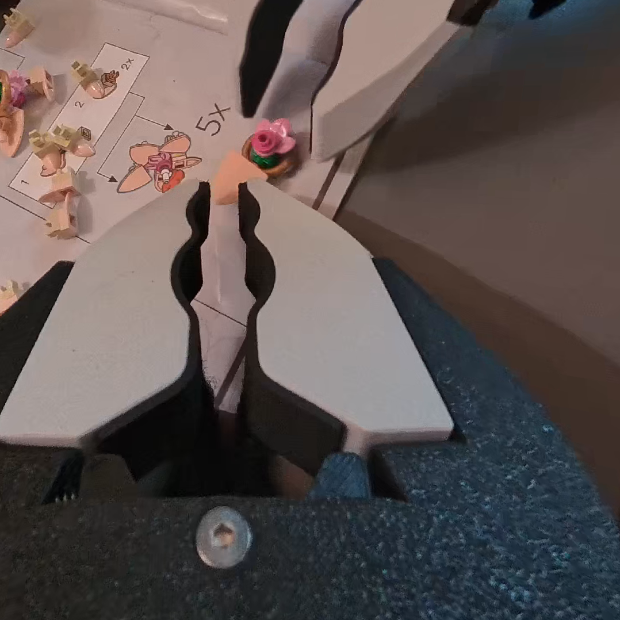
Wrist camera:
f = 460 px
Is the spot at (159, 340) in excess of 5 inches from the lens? No.
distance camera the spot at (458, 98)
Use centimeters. 16.0 centimeters.
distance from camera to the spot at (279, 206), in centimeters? 11.0 centimeters.
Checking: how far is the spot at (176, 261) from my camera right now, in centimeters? 9.1 centimeters.
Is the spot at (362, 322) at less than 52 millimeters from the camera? No.
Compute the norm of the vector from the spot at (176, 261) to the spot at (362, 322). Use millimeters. 38 millimeters.
